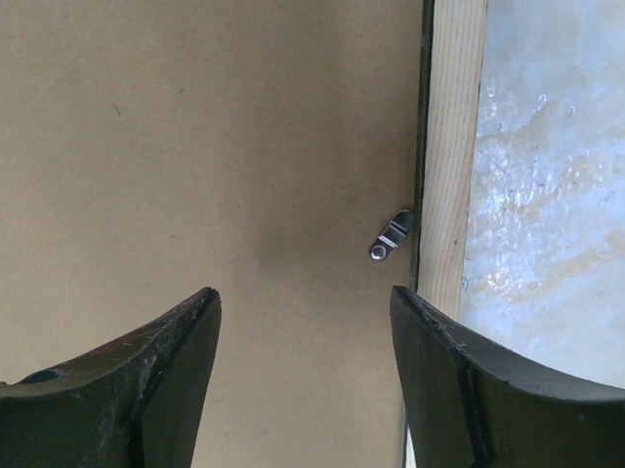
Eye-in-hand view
Which of these is closer to the viewer: pixel column 568, row 357 or pixel column 507, row 381? pixel column 507, row 381
how far apart pixel column 301, row 67 and the small metal turn clip at pixel column 389, row 237
(Unit: meters) 0.068
Report the depth value at the small metal turn clip at pixel column 389, row 237. (Unit: meters) 0.158
